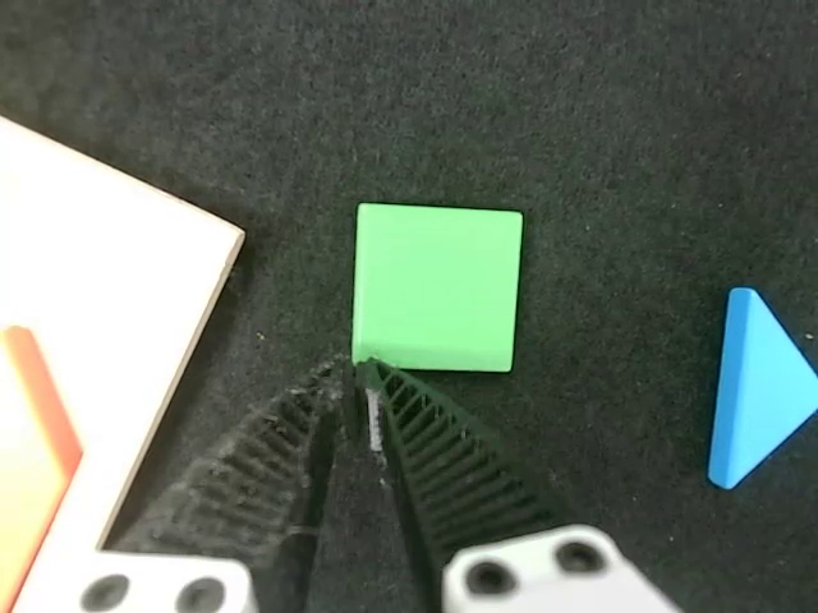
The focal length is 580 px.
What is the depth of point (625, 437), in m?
0.144
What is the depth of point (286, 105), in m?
0.128
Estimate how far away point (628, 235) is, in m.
0.138
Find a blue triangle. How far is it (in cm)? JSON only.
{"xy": [754, 391], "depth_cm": 13.6}
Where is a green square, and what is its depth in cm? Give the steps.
Position in the image: (440, 286)
Endpoints: (354, 284), (518, 293)
Apparent size = sqrt((518 - 354)**2 + (293 - 284)**2) = 164 px
Actual size ~ 3.7 cm
Depth = focal length * actual size / apparent size = 580 * 3.7 / 164 = 13.1 cm
